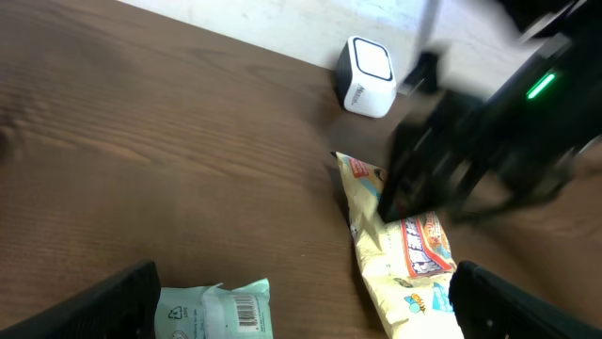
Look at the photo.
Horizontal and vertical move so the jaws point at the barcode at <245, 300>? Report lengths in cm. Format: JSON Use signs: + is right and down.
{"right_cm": -3.8, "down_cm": 10.0}
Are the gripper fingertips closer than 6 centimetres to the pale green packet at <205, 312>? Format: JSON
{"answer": false}
